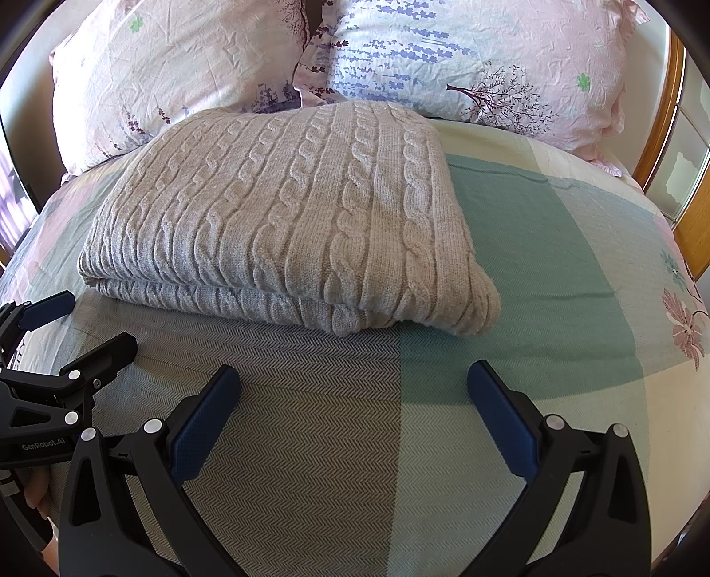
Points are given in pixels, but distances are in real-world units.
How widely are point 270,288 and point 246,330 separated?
0.123 ft

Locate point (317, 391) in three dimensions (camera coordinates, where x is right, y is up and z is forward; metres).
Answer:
(-0.015, -0.042, 0.107)

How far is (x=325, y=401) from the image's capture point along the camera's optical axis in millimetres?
105

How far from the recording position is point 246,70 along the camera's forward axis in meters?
0.22

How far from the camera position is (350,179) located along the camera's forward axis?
0.12 meters

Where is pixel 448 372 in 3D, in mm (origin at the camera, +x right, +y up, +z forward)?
(41, -36, 110)

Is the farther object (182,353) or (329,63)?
(329,63)

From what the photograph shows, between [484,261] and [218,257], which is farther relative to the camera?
[484,261]

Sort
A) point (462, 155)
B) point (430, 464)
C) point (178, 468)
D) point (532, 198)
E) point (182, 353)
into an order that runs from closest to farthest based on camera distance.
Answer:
point (178, 468) → point (430, 464) → point (182, 353) → point (532, 198) → point (462, 155)

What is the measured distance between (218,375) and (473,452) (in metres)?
0.11

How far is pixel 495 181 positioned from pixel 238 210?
0.20 metres

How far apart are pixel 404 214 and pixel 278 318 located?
6.8 centimetres

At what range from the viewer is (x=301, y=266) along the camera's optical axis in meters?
0.09

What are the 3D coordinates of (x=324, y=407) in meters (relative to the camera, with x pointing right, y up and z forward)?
(-0.012, -0.047, 0.103)

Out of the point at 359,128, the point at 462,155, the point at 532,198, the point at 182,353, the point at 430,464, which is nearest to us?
the point at 430,464

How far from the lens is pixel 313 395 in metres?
0.11

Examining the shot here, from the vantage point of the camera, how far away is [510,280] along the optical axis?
0.14 metres

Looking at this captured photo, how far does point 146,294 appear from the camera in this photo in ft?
0.40

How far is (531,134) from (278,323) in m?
0.36

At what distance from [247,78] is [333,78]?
10.5cm

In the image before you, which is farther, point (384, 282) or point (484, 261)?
point (484, 261)

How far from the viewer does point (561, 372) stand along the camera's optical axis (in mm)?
105

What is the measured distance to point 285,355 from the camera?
0.381 feet
